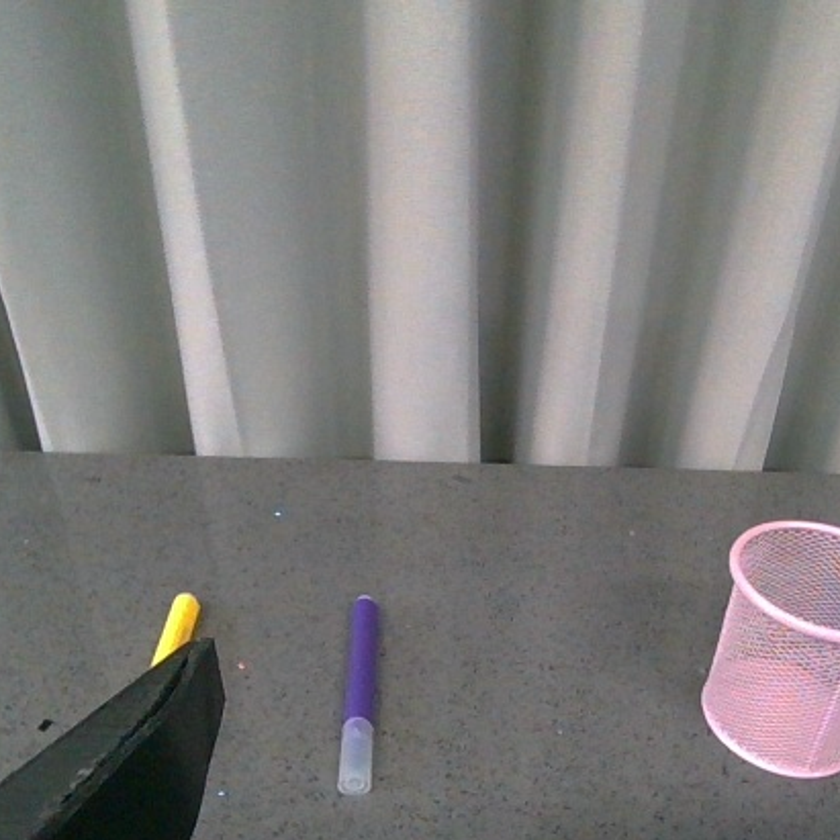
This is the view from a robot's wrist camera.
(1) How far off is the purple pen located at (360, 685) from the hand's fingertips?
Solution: about 13.6 inches
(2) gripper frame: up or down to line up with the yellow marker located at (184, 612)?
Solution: down
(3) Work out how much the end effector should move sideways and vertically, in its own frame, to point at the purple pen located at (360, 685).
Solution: left 2.6 inches; down 9.1 inches
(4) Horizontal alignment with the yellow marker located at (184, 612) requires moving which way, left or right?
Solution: left
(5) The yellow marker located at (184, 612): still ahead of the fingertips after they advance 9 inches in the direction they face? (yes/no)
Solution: yes
